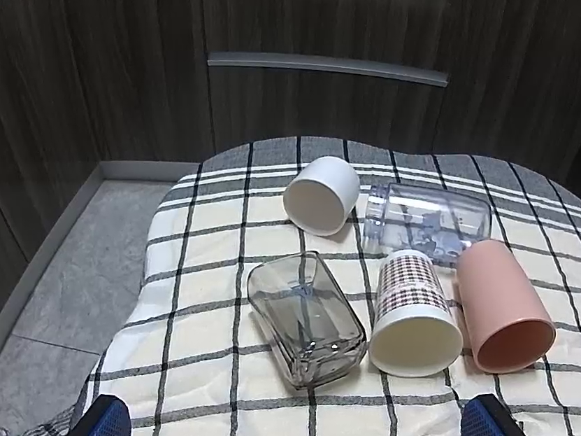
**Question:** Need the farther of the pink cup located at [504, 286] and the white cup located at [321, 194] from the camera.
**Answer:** The white cup

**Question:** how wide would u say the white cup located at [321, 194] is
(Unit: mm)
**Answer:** 63 millimeters

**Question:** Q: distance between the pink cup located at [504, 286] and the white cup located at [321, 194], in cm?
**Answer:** 19.1 centimeters

